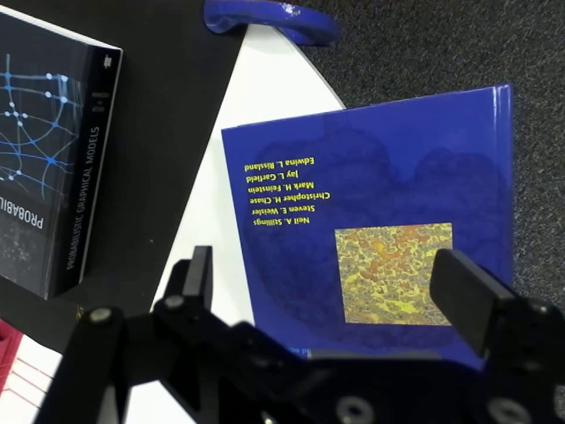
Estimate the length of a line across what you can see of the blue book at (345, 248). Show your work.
Real size: about 18.2 cm
Opposite edges: (244, 264), (512, 222)
Size in pixels = sqrt((512 - 244)^2 + (264 - 222)^2) = 271 px
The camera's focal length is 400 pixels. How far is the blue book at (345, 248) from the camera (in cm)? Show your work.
Distance from the camera = focal length * real size / size in pixels = 400 * 18.2 / 271 = 26.9 cm
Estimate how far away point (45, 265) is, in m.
0.372
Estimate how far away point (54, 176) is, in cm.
34.0
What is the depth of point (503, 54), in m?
0.879
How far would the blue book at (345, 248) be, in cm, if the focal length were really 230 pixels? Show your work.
Distance from the camera = focal length * real size / size in pixels = 230 * 18.2 / 271 = 15.4 cm
